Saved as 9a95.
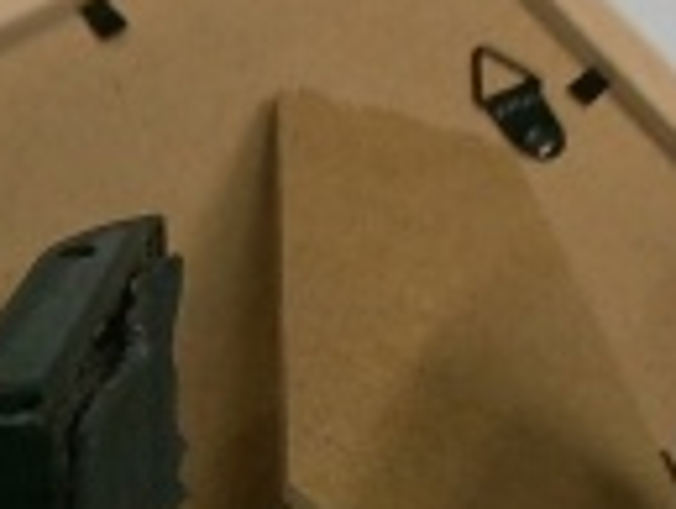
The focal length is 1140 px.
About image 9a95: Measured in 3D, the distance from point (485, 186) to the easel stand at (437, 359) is 3.8 centimeters.
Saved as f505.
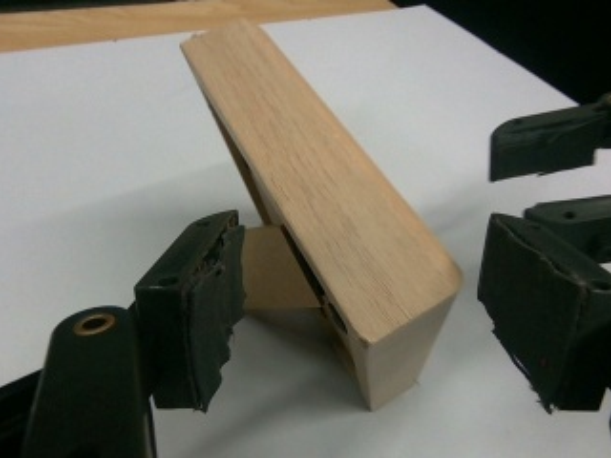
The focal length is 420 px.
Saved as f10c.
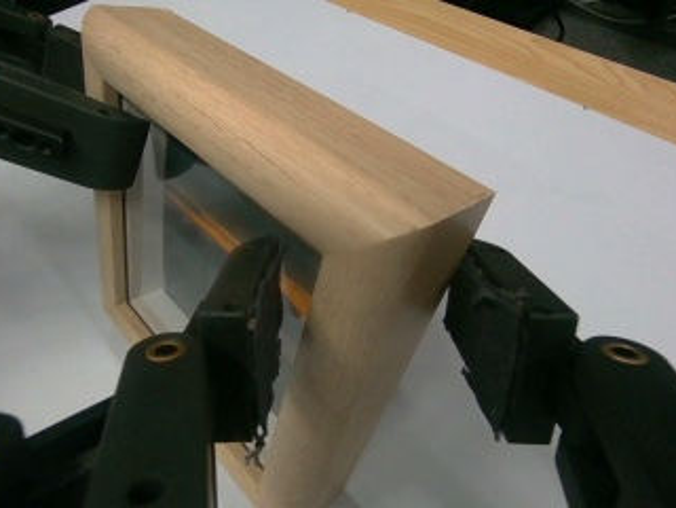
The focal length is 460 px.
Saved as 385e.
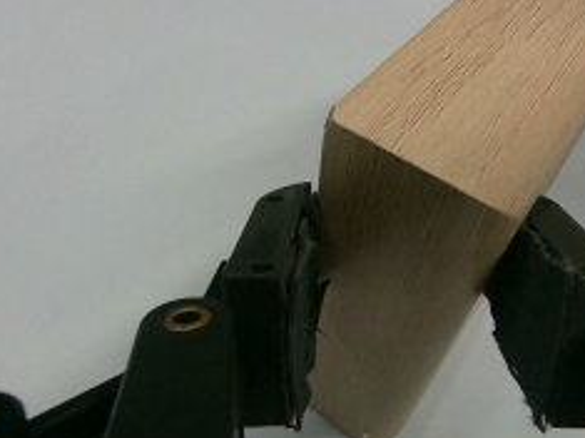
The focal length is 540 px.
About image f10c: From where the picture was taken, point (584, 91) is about 32.7 centimeters away.
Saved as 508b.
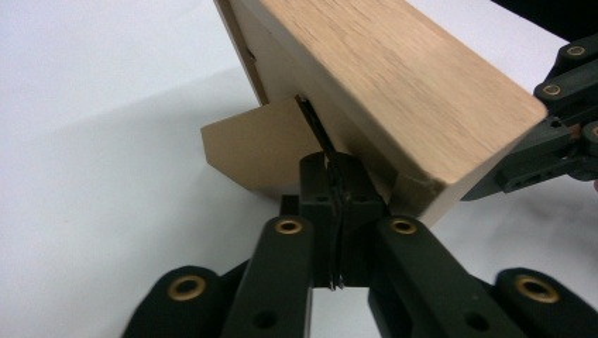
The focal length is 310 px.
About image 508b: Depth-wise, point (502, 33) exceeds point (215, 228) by 21.2 centimeters.
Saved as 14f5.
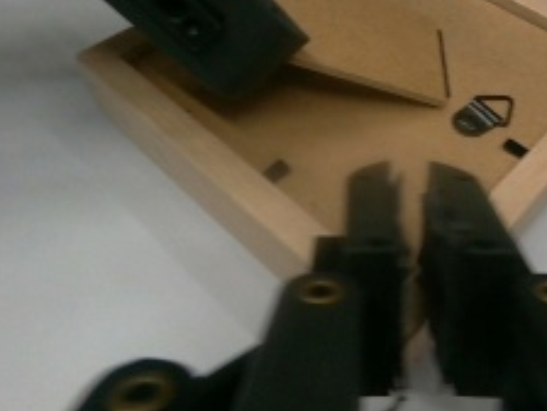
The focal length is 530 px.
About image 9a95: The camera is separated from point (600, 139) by 17.1 centimeters.
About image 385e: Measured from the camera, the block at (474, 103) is 8.0 centimeters away.
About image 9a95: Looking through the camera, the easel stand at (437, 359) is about 11.7 centimeters away.
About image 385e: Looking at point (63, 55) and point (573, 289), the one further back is point (63, 55).
